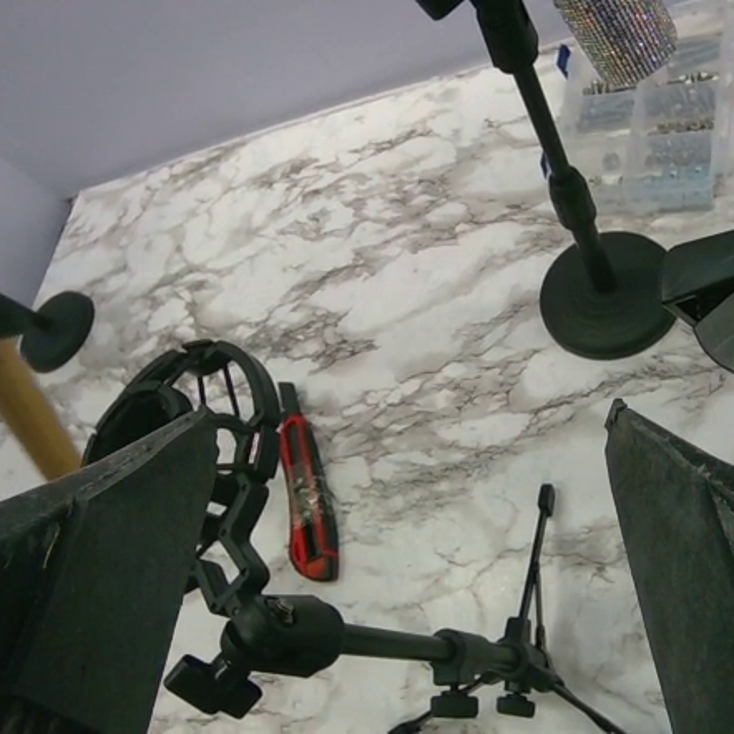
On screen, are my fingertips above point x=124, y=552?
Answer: Yes.
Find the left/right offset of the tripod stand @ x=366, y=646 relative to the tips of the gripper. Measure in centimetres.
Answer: Best guess: 1.9cm to the left.
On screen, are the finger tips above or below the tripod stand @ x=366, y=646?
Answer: The finger tips appear above the tripod stand @ x=366, y=646 in the image.
